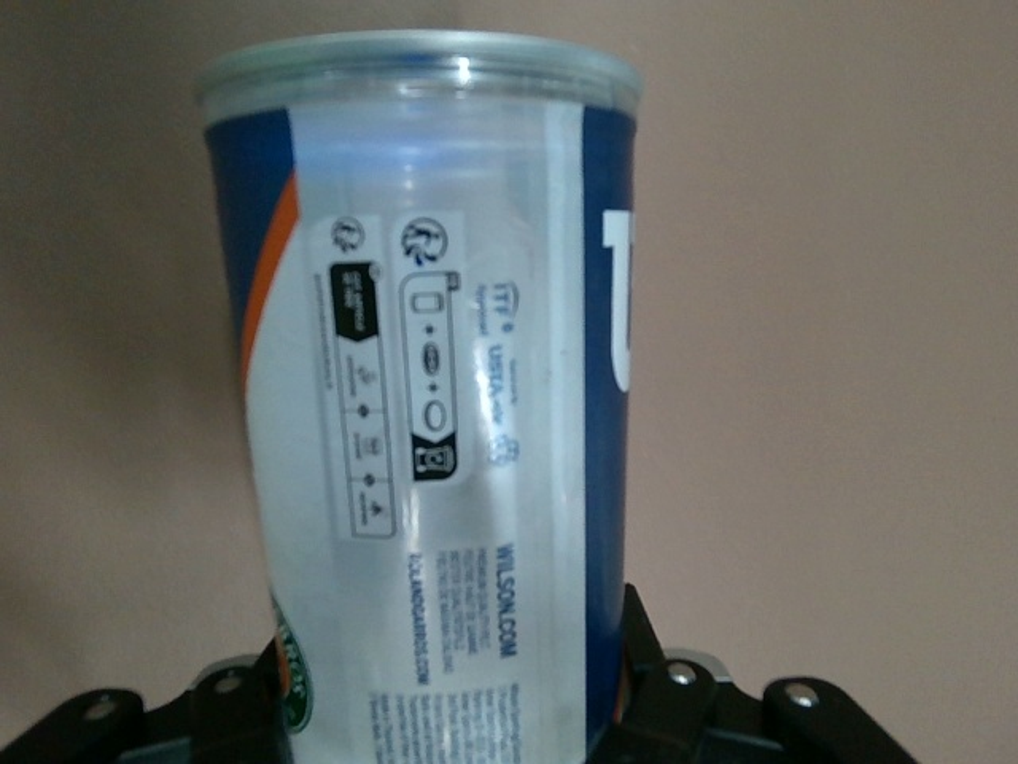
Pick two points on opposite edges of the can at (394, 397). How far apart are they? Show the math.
Physical size ~ 6.2 cm
Opposite edges: (244, 397), (625, 397)
Size in the image = 625 - 244 = 381 px
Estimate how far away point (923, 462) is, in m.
0.253
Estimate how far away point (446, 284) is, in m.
0.087
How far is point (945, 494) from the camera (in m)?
0.259
